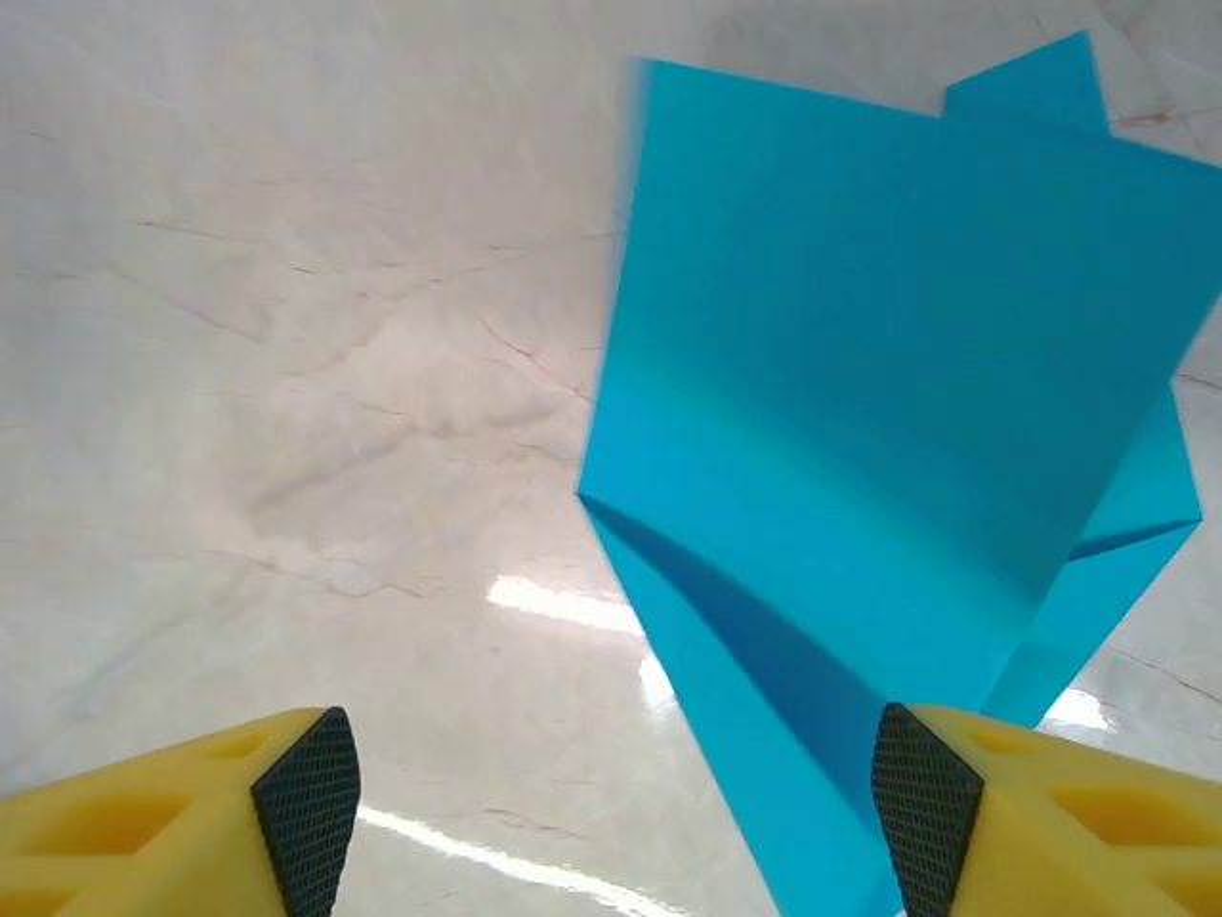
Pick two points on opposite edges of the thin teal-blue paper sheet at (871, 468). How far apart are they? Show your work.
Physical size ~ 12.2 cm
Edge pixels: (591, 442), (1195, 500)
Apparent size = sqrt((1195 - 591)**2 + (500 - 442)**2) = 607 px
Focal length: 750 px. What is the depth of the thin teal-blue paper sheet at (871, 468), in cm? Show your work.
Depth = focal length * physical size / apparent size = 750 * 12.2 / 607 = 15.1 cm
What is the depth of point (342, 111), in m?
0.185
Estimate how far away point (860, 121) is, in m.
0.145
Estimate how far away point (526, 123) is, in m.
0.170
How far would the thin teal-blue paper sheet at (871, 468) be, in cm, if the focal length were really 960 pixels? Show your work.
Depth = focal length * physical size / apparent size = 960 * 12.2 / 607 = 19.3 cm
